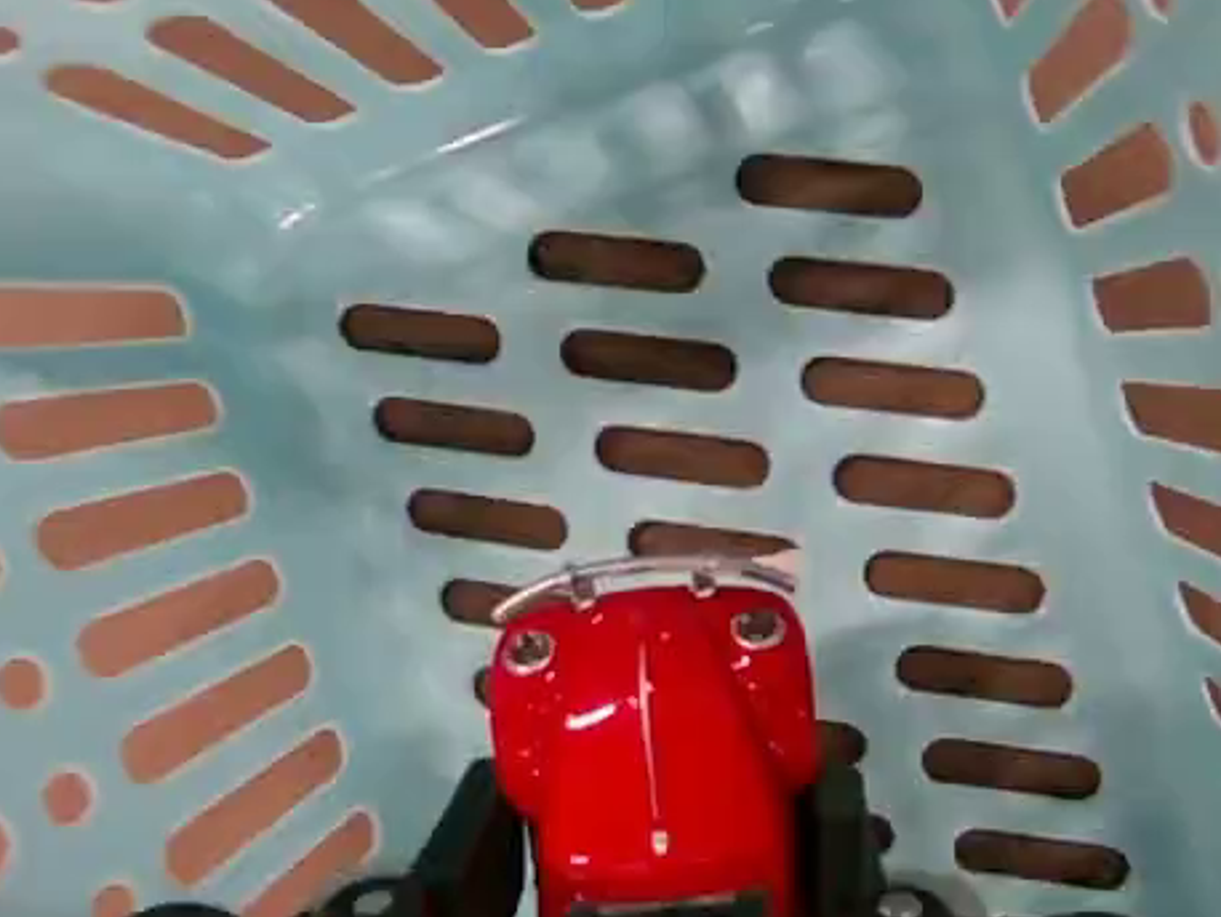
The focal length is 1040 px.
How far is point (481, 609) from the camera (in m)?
0.23
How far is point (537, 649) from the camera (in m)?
0.14
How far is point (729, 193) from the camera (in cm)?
21.4
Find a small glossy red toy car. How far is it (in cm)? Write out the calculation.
Pixel: (651, 705)
Opposite edges: (529, 830), (795, 830)
Span in the image = 795 − 529 = 266 px
Real span ≈ 3.3 cm
Depth = focal length × real span / span in the image = 1040 × 3.3 / 266 = 12.9 cm
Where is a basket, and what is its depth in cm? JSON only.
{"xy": [1035, 225], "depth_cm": 20.1}
